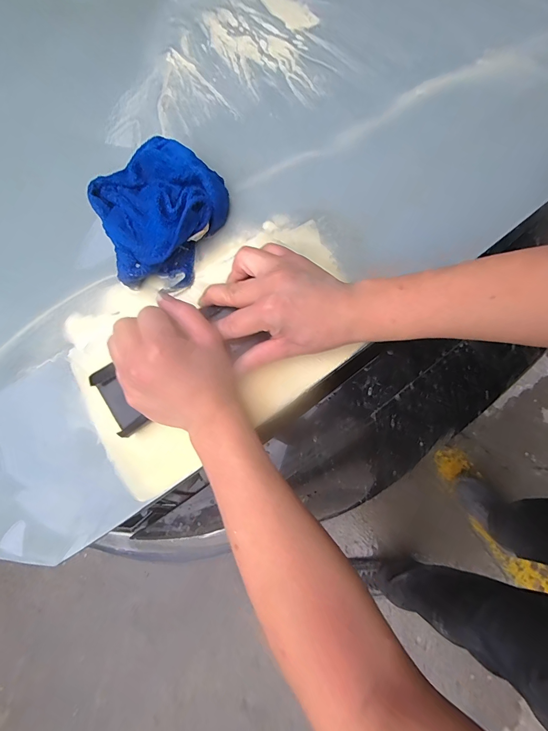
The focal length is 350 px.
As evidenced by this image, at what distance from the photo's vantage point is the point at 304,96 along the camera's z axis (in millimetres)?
422

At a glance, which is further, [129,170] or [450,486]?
[450,486]

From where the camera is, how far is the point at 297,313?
29.5 centimetres

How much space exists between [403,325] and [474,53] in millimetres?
393

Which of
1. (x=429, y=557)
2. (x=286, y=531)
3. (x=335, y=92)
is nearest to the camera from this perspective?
(x=286, y=531)

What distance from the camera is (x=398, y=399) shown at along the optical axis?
0.473 metres

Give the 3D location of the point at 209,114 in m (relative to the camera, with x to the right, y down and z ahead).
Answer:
(-0.078, -0.302, 0.420)

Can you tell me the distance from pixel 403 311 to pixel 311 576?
0.215 meters

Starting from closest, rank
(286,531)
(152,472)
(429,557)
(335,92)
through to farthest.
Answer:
(286,531)
(152,472)
(335,92)
(429,557)

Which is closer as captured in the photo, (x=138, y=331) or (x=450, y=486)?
(x=138, y=331)

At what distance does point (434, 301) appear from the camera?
288 mm

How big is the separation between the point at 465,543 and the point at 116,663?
1207 mm

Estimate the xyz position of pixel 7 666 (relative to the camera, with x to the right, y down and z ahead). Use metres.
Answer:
(-0.904, 1.022, 1.182)

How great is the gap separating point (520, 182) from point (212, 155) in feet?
1.178

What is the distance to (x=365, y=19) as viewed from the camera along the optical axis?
0.443 metres

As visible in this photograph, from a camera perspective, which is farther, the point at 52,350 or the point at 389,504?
the point at 389,504

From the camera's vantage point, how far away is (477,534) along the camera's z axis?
3.709ft

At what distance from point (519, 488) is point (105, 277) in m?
1.371

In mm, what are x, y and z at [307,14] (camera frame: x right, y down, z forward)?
(43, -448, 445)

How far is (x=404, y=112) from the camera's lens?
41.3 centimetres

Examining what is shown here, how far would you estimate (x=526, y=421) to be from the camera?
49.84 inches

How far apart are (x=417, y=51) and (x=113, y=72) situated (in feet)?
1.257

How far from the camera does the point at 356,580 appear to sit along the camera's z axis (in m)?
0.255
